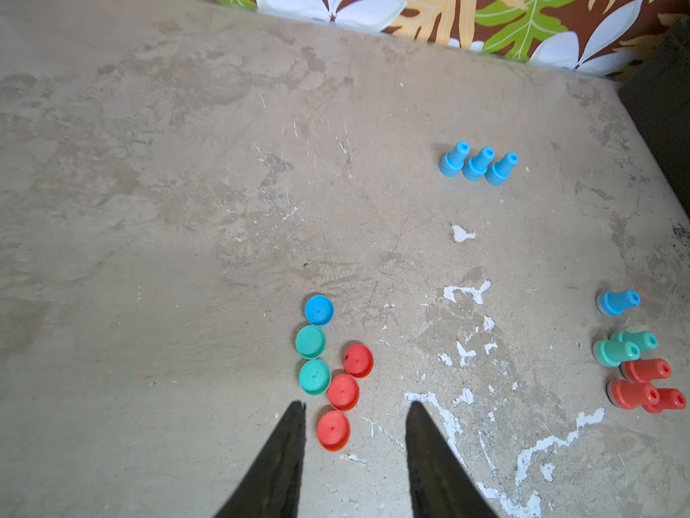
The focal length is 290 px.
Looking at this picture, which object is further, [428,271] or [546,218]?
[546,218]

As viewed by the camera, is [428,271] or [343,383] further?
[428,271]

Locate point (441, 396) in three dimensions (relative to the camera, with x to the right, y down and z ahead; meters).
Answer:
(0.089, 0.117, 0.262)

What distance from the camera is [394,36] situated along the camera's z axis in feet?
1.49

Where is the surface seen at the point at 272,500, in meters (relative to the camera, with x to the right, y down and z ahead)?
(-0.015, 0.048, 0.063)

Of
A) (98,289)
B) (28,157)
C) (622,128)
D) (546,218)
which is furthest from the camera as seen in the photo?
(622,128)

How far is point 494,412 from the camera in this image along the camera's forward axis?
266mm

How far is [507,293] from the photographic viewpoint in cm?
31.5

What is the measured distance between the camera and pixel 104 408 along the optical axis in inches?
8.52

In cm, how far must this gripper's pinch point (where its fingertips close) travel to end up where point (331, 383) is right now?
15.9

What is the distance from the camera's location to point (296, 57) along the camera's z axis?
0.39 metres

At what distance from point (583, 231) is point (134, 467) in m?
0.52

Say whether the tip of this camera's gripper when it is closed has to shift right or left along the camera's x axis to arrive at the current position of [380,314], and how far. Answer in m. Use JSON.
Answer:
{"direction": "right", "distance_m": 0.030}

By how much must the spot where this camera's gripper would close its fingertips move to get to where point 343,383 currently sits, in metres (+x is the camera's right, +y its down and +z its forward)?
(-0.005, 0.049, 0.153)

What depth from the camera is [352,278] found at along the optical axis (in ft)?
0.94

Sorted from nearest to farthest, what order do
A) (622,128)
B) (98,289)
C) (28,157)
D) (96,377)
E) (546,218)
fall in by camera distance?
(96,377)
(98,289)
(28,157)
(546,218)
(622,128)

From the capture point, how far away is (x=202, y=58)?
0.36 m

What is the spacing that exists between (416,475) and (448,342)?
21.8 centimetres

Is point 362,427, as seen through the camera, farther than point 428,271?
No

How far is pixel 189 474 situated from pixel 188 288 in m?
0.13

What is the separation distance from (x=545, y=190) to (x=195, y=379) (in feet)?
1.51

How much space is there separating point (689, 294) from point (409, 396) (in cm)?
43.0

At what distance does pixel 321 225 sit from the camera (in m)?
0.30

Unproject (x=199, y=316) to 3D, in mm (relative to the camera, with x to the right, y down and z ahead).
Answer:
(-121, 45, 250)

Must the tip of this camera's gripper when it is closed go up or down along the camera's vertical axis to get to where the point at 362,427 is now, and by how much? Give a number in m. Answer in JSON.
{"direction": "down", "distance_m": 0.081}

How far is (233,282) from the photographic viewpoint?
0.27 m

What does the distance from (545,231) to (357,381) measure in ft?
0.98
